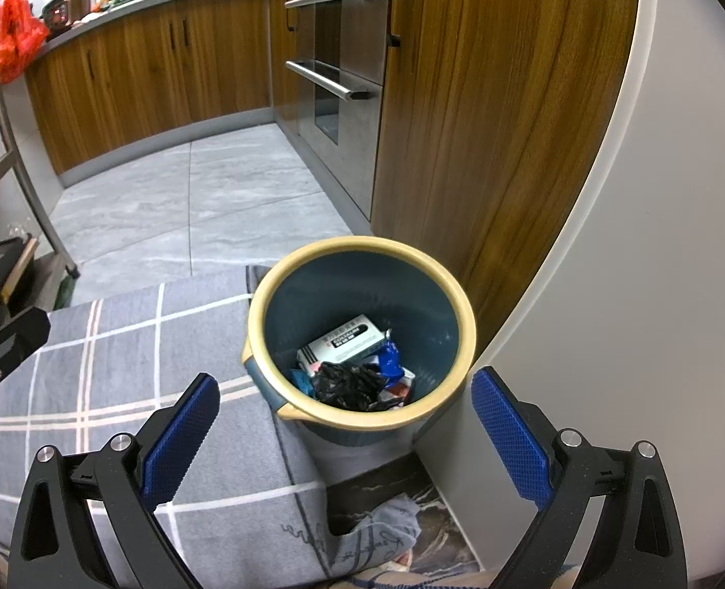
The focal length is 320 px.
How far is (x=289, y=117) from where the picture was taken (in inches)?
42.70

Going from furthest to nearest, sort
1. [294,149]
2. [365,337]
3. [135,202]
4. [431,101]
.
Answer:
[294,149] → [135,202] → [365,337] → [431,101]

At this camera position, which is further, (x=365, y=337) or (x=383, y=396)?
(x=365, y=337)

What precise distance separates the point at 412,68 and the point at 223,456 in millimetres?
556

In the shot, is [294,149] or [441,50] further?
[294,149]

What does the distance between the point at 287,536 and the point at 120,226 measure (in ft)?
3.561

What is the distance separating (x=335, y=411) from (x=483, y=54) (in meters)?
0.411

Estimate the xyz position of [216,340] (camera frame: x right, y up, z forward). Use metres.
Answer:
(-0.174, -0.057, 0.346)

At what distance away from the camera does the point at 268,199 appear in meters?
0.939

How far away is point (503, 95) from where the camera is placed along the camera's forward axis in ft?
0.870

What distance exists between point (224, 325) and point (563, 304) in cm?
35.7

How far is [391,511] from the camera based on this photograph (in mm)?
393

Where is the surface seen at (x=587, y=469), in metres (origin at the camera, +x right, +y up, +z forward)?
(0.054, -0.042, 0.052)

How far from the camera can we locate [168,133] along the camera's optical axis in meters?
1.156

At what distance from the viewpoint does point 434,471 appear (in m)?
0.441

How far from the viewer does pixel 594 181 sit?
0.434 ft

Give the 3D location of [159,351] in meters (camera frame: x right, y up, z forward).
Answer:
(-0.253, -0.074, 0.329)

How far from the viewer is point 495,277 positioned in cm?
38.1

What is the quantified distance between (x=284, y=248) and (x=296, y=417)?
0.591 metres

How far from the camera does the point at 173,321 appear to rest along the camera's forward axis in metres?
0.359

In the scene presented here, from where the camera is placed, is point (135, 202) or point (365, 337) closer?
point (365, 337)

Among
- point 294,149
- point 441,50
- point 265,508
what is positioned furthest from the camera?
point 294,149

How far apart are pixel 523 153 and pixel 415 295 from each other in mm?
245
